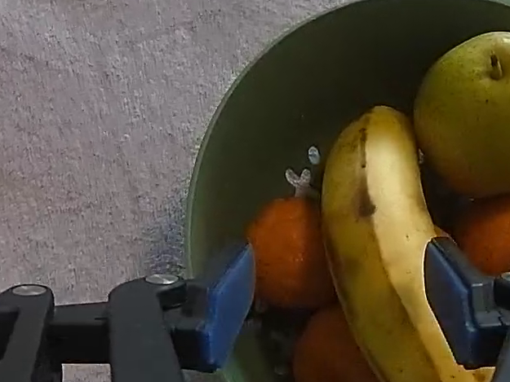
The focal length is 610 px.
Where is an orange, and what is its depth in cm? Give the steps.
Position in the image: (292, 275)
Endpoints: (280, 199), (297, 307)
Apparent size = √((297 - 280)² + (307 - 199)²) = 109 px
Physical size ≈ 4.1 cm
Depth = focal length · physical size / apparent size = 610 · 4.1 / 109 = 22.9 cm
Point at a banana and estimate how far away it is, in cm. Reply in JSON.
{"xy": [378, 227], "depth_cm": 18.9}
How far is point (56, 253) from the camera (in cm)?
22.5
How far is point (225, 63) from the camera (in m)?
0.287
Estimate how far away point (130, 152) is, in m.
0.255
